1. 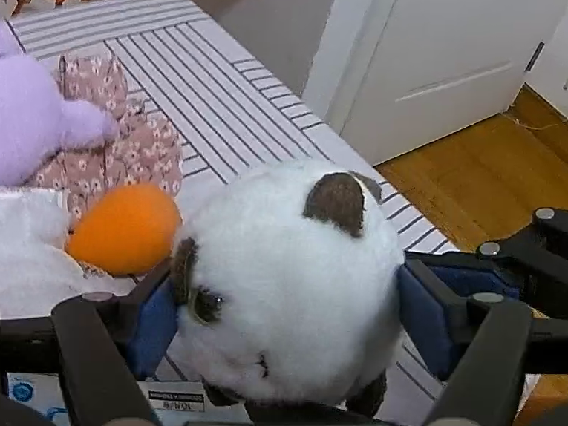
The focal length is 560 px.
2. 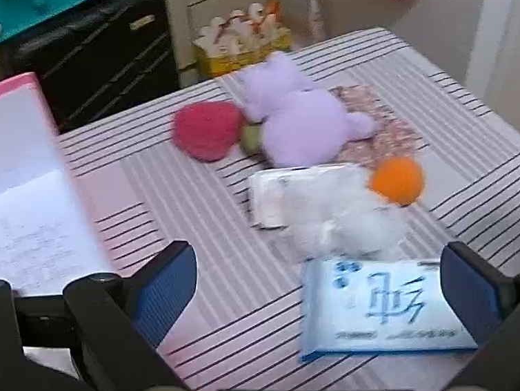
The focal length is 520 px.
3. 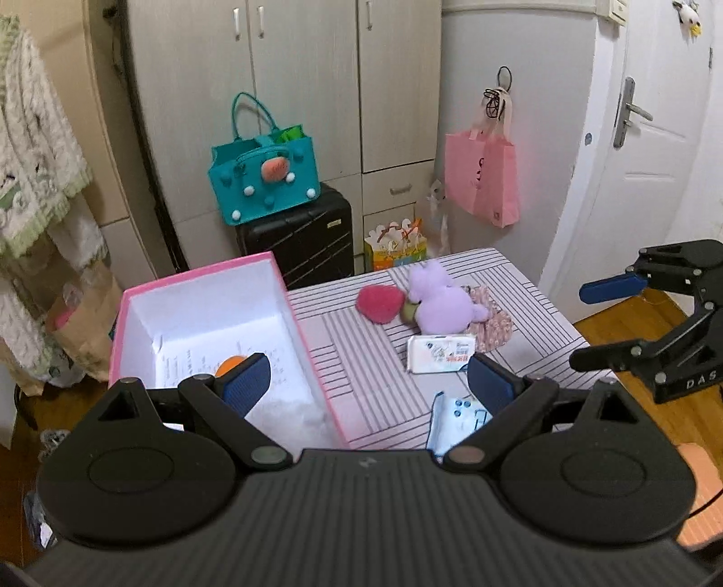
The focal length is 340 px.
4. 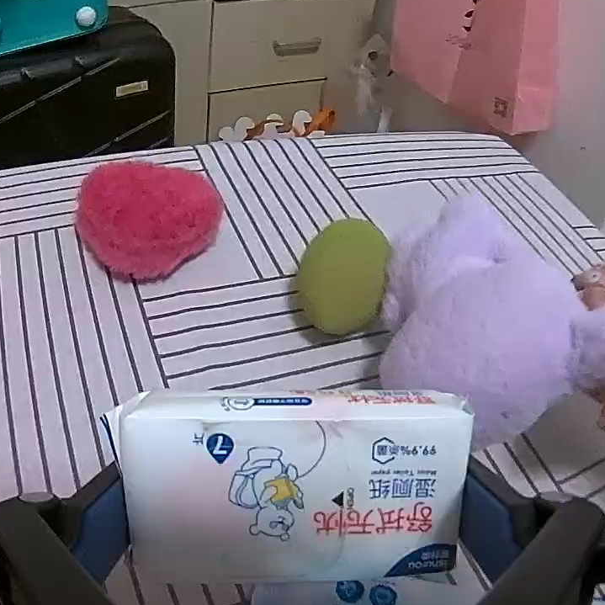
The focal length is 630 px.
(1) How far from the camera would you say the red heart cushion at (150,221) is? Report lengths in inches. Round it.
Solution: About 10 inches.
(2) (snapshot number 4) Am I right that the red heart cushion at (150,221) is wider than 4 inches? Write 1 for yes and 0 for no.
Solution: 0
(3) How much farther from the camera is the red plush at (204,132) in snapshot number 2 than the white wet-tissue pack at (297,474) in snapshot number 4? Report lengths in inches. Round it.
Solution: 12 inches.
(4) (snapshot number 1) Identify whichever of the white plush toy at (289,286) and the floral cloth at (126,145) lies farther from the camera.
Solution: The floral cloth.
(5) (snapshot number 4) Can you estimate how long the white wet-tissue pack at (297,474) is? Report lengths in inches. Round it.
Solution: About 3 inches.
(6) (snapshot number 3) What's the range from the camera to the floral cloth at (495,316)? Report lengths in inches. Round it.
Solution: About 17 inches.
